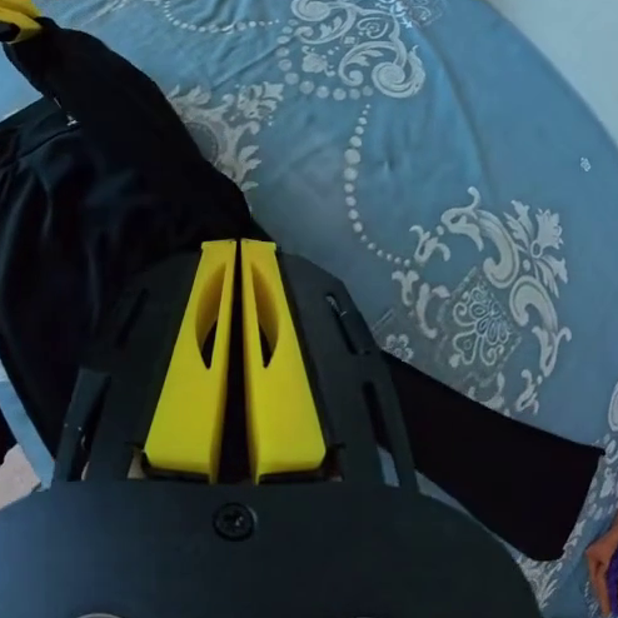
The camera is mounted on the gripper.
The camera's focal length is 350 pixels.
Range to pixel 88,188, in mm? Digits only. 345
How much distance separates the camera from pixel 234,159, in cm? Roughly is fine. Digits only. 40
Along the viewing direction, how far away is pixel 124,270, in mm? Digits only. 352
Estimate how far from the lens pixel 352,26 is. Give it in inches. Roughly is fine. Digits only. 18
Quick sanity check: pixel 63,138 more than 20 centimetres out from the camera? yes
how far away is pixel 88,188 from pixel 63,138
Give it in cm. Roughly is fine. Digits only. 9
